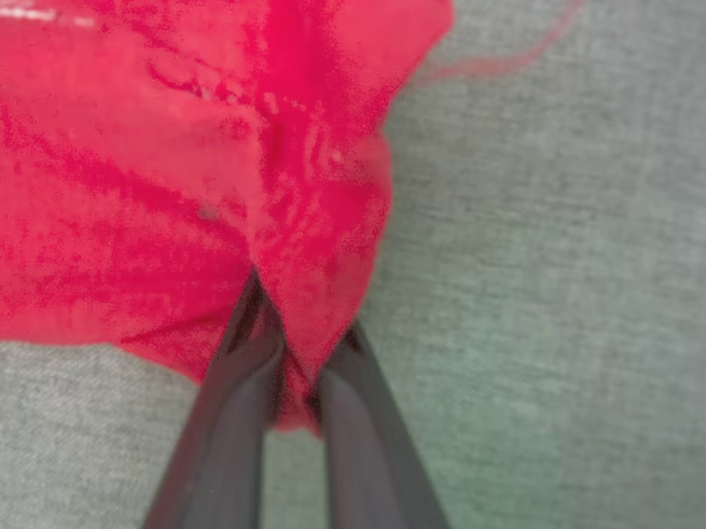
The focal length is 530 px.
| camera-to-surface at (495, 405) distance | 103 mm |
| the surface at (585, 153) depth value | 100 mm |
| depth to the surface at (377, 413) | 70 mm |
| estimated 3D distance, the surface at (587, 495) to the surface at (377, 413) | 61 mm |
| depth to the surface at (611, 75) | 100 mm |
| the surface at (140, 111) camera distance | 83 mm |
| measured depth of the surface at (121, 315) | 93 mm |
